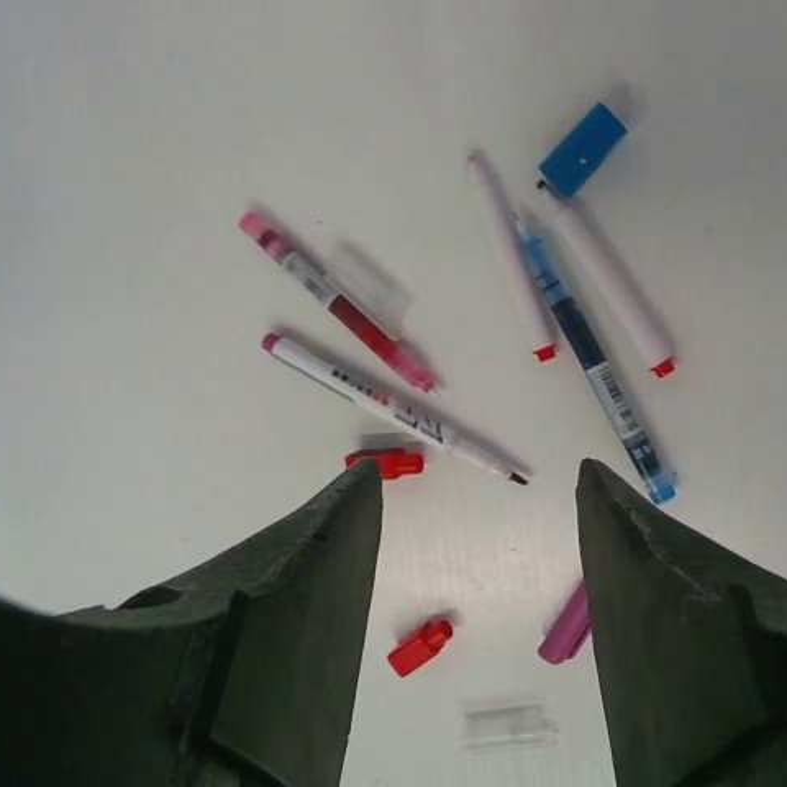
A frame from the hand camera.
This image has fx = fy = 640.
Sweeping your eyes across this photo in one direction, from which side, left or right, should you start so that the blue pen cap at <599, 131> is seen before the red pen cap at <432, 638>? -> right
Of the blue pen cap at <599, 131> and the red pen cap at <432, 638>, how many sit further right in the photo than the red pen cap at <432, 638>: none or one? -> one
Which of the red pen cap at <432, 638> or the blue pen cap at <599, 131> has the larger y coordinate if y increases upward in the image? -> the blue pen cap
